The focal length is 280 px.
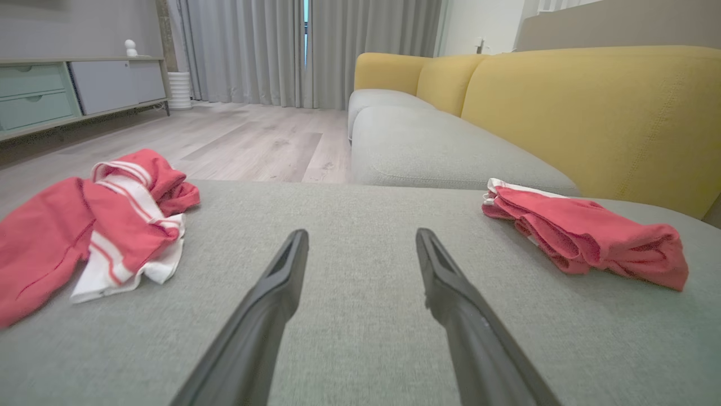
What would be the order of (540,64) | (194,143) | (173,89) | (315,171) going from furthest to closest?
(173,89) > (194,143) > (315,171) > (540,64)

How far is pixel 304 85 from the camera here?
3.388m

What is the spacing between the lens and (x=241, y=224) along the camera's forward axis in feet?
1.036

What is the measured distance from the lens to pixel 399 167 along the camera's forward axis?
26.04 inches

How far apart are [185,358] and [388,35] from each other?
3.729 meters

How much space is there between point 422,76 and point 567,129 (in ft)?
6.315

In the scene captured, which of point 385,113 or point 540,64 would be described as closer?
point 540,64

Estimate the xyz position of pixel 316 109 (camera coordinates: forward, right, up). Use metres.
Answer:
(3.470, -0.559, 1.347)

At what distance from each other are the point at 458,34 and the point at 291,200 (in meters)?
2.860

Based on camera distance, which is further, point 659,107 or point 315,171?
point 315,171

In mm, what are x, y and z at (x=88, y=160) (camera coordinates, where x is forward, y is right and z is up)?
(1441, -1491, 303)

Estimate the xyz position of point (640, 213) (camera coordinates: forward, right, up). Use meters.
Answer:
(0.454, 0.479, 0.004)

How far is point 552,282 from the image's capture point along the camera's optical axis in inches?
10.22

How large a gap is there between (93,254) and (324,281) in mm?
220

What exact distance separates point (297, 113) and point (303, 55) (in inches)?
30.60

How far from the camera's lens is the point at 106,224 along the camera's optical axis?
236 mm

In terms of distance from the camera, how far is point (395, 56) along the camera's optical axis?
2.571 metres

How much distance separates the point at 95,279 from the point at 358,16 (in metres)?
3.676

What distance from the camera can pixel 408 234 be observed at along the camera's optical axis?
0.315m

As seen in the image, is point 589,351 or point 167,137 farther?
point 167,137

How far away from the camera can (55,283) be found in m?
0.211

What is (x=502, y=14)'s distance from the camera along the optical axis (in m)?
1.758

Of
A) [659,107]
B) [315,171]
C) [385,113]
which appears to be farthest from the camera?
[315,171]
